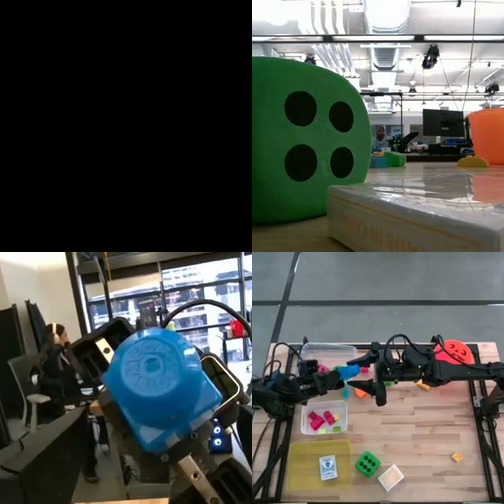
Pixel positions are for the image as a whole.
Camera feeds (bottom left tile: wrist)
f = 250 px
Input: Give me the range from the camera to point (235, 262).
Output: roughly 3.89 meters
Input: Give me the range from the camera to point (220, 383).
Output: roughly 0.21 meters
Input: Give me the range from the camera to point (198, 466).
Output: roughly 0.18 meters
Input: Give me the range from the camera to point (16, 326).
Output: roughly 3.59 meters
